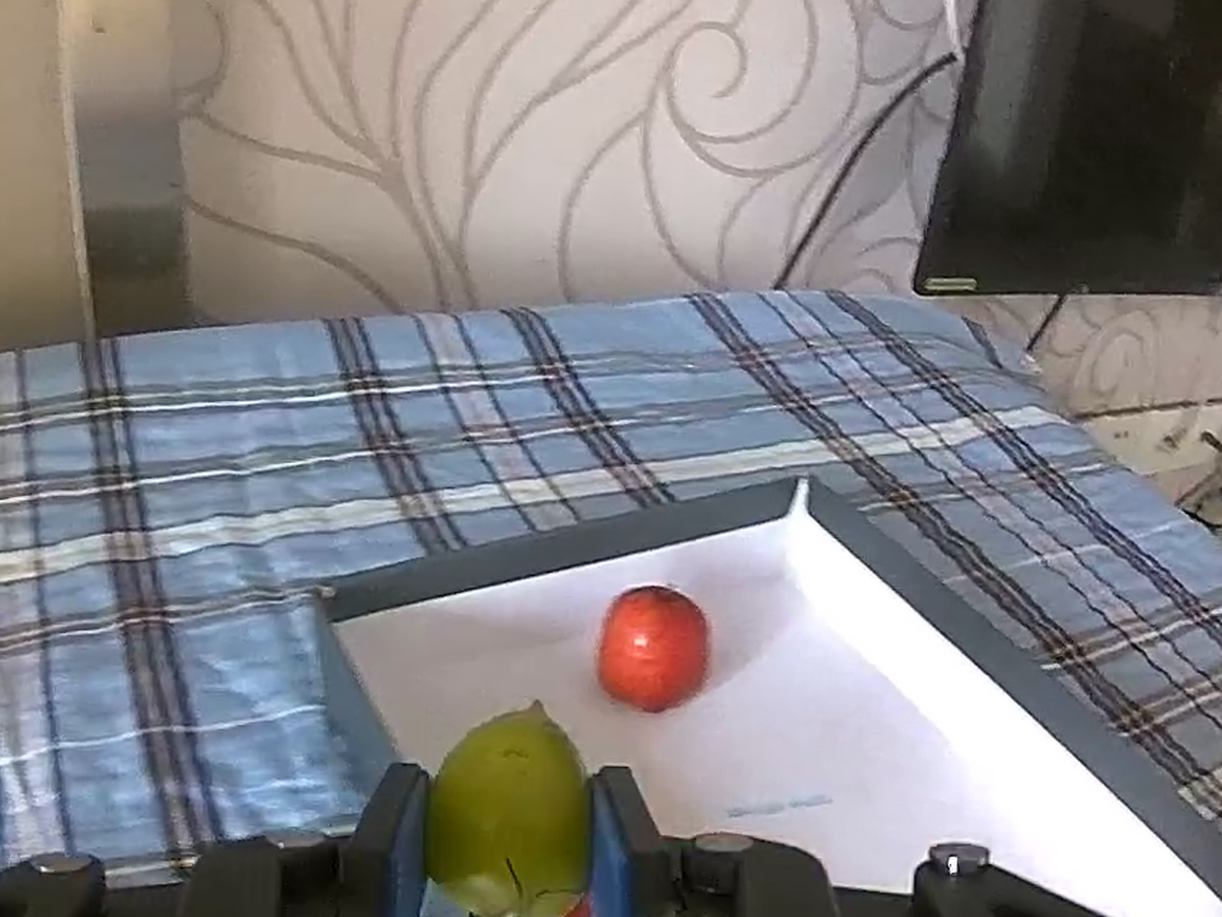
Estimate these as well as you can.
**Using the glossy round red fruit seen at (652,635) as the baseline, is the green fruit seen at (509,817) farther from the camera or closer to it?**
Closer.

**To reach the blue plaid cloth seen at (39,578), which vertical direction in the picture must the green fruit seen at (509,817) travel?**
Up.

**Tell me the move, in the camera's own directions (left/right, up/down, forward/back), that brings the glossy round red fruit seen at (652,635) to where the blue plaid cloth seen at (39,578) is. Give it in cm.**
19.8 centimeters left, then 1.4 centimeters up, then 4.2 centimeters forward.

**In this photo, with respect to the blue plaid cloth seen at (39,578), does the green fruit seen at (509,817) appear left or right?**
Right.

**In terms of width, is the glossy round red fruit seen at (652,635) smaller than 2 centimeters? True or false?**
False.

